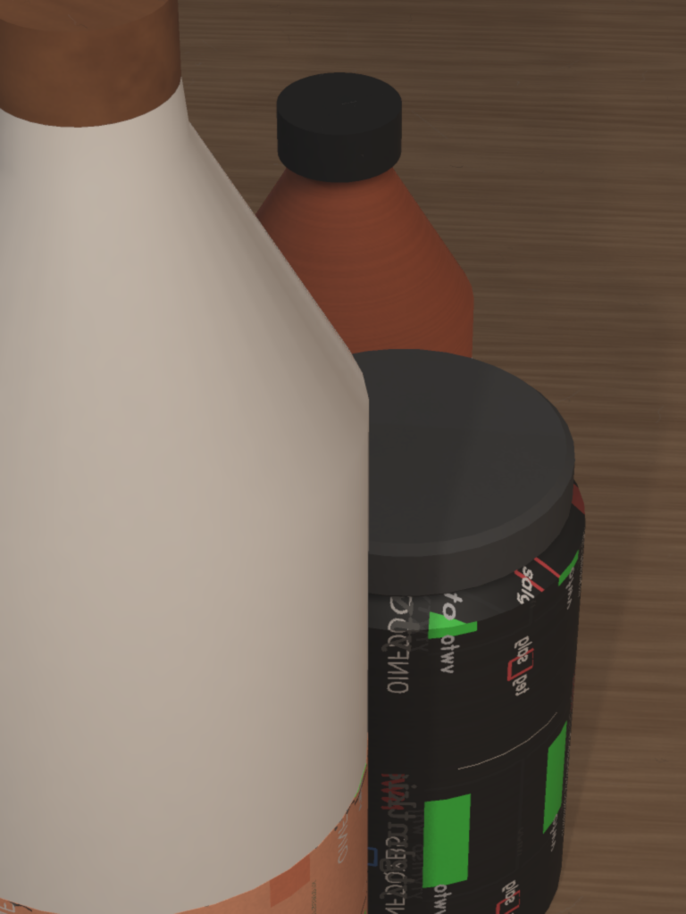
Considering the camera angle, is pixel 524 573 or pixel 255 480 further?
pixel 524 573

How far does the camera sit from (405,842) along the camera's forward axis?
59.8 centimetres

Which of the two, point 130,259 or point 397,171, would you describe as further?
point 397,171

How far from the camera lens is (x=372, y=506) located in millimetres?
560

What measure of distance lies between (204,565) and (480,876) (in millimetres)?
233

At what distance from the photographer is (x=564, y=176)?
3.074 ft

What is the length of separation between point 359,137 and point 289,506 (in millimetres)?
211

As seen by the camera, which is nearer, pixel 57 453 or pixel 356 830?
pixel 57 453

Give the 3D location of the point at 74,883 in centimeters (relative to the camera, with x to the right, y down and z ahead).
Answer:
(-4.6, 7.3, 43.9)

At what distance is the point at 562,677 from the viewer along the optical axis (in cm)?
59.6

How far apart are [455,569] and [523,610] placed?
0.074 ft

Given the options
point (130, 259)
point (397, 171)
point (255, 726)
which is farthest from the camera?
point (397, 171)

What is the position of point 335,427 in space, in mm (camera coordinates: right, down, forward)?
(-1, -5, 417)

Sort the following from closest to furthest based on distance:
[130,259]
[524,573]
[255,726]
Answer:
[130,259], [255,726], [524,573]

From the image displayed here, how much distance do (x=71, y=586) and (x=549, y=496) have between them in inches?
7.38

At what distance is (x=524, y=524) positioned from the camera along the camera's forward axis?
0.557m

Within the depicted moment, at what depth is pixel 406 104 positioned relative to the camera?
3.211ft

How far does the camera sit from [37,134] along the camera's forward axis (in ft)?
1.258

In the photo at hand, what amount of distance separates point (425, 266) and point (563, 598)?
9.6 cm

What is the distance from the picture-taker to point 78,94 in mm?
378

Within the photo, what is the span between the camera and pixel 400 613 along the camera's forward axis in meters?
0.558

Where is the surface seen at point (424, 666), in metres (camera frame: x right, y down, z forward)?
(0.018, 0.046, 0.564)

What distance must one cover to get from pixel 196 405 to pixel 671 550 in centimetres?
39.1
